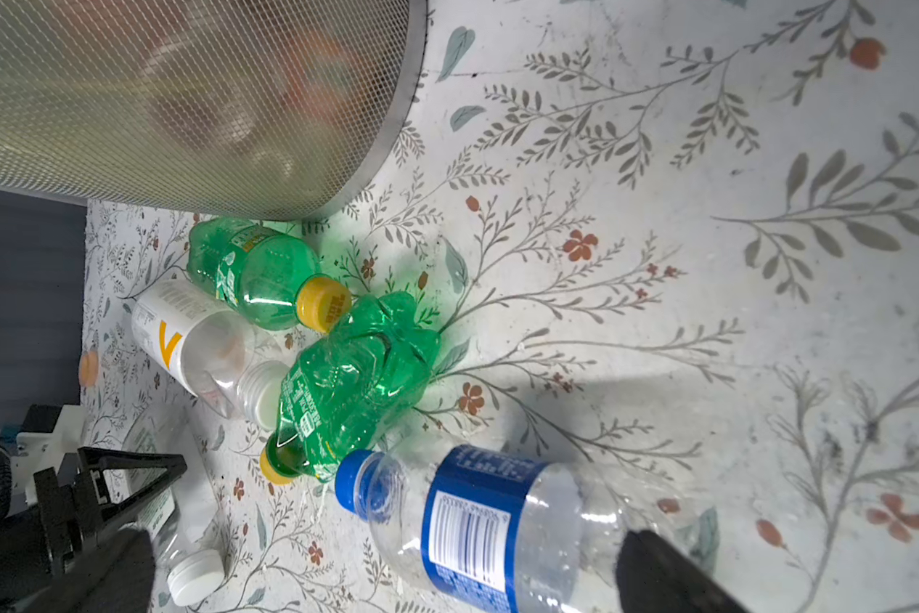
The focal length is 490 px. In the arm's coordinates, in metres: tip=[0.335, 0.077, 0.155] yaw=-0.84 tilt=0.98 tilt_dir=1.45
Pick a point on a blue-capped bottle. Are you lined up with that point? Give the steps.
Blue-capped bottle: pixel (496, 529)
Going straight down, the gripper lands at: (633, 466)
Gap right in the picture ≈ -0.030 m
Gap up in the picture ≈ -0.016 m
Picture right, in the arm's axes = (cos(yaw), sin(yaw)) = (cos(-0.84), sin(-0.84)) = (0.667, -0.745)
Picture up, in the arm's axes = (-sin(yaw), cos(yaw)) = (0.745, 0.667)
Move = gap right * picture right + gap up * picture up = -0.030 * (0.667, -0.745) + (-0.016) * (0.745, 0.667) = (-0.032, 0.012) m
Target = tip + move = (0.335, 0.077) + (-0.032, 0.012) = (0.303, 0.089) m
Distance to move = sqrt((-0.032)^2 + 0.012^2) = 0.034 m
Lined up (within 0.02 m)? 0.034 >= 0.02, so no
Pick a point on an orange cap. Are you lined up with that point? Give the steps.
Orange cap: pixel (321, 301)
Going straight down, the gripper lands at: (633, 466)
Gap right in the picture ≈ -0.149 m
Gap up in the picture ≈ 0.075 m
Picture right, in the arm's axes = (cos(yaw), sin(yaw)) = (cos(-0.84), sin(-0.84)) = (0.667, -0.745)
Picture up, in the arm's axes = (-sin(yaw), cos(yaw)) = (0.745, 0.667)
Move = gap right * picture right + gap up * picture up = -0.149 * (0.667, -0.745) + 0.075 * (0.745, 0.667) = (-0.044, 0.161) m
Target = tip + move = (0.335, 0.077) + (-0.044, 0.161) = (0.291, 0.238) m
Distance to move = sqrt((-0.044)^2 + 0.161^2) = 0.167 m
Lined up (within 0.02 m)? 0.167 >= 0.02, so no
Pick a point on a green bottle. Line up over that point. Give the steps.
Green bottle: pixel (249, 262)
Going straight down, the gripper lands at: (633, 466)
Gap right in the picture ≈ -0.200 m
Gap up in the picture ≈ 0.103 m
Picture right, in the arm's axes = (cos(yaw), sin(yaw)) = (cos(-0.84), sin(-0.84)) = (0.667, -0.745)
Picture up, in the arm's axes = (-sin(yaw), cos(yaw)) = (0.745, 0.667)
Move = gap right * picture right + gap up * picture up = -0.200 * (0.667, -0.745) + 0.103 * (0.745, 0.667) = (-0.057, 0.218) m
Target = tip + move = (0.335, 0.077) + (-0.057, 0.218) = (0.278, 0.295) m
Distance to move = sqrt((-0.057)^2 + 0.218^2) = 0.225 m
Lined up before moving (within 0.02 m)? 0.225 >= 0.02, so no
